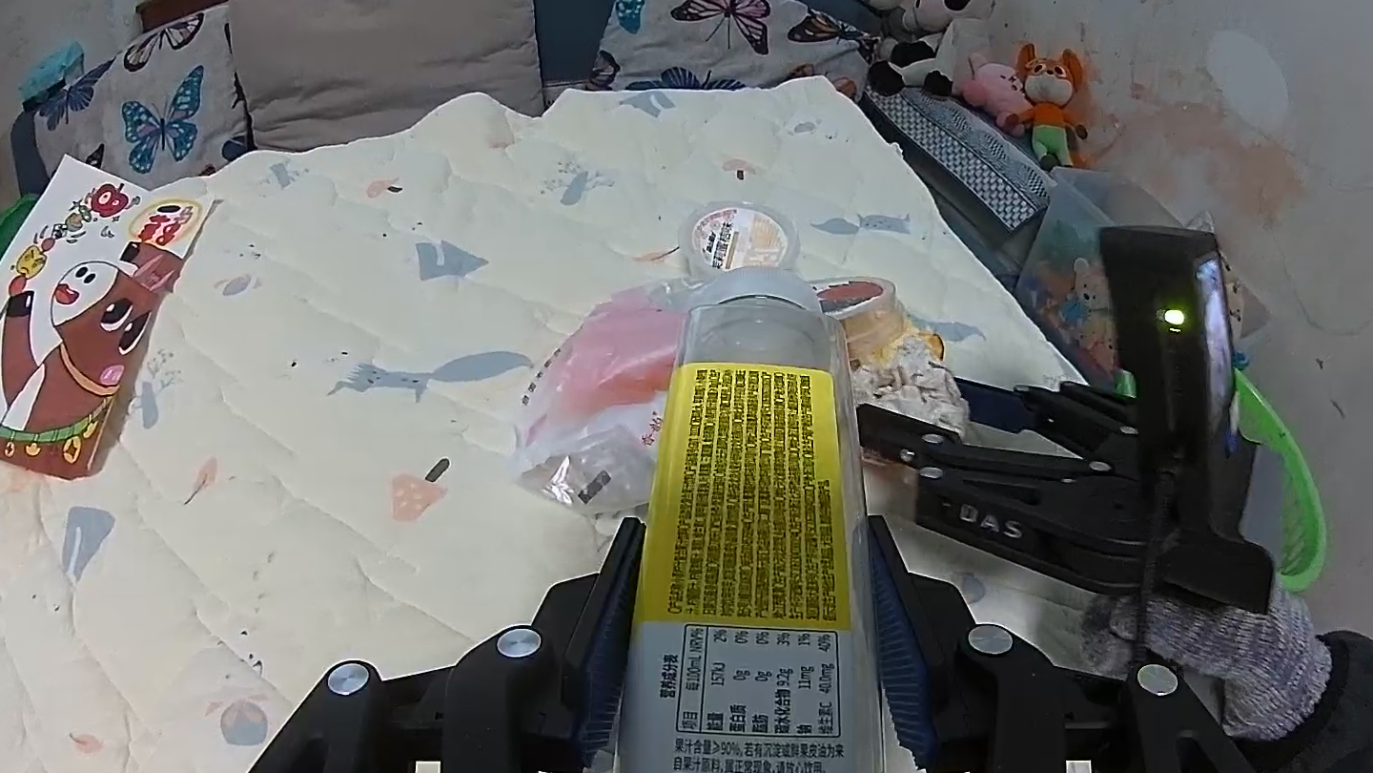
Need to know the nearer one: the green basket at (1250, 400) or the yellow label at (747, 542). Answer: the yellow label
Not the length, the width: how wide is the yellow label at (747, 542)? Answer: 35 mm
